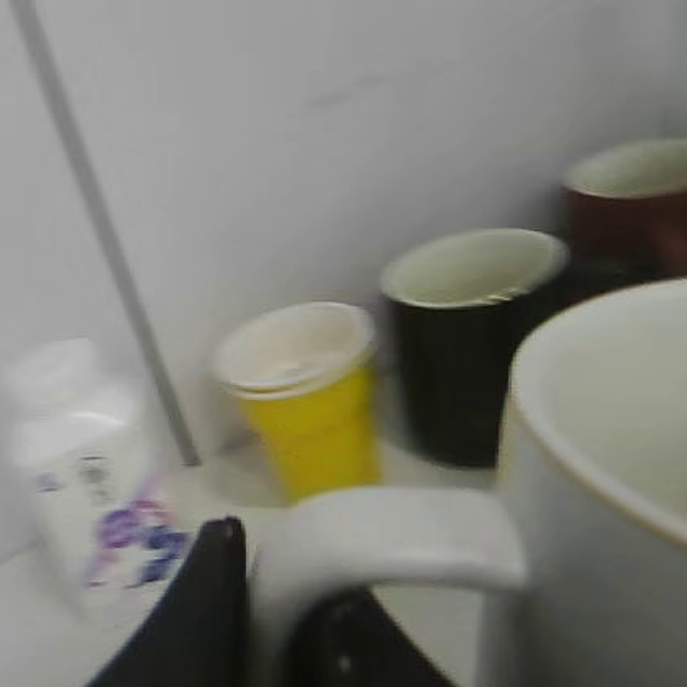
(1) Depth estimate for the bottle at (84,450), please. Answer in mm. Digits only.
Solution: 330
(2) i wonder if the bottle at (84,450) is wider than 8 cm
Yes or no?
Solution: No
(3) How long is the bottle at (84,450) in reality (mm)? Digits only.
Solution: 124
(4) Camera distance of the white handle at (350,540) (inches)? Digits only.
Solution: 3.4
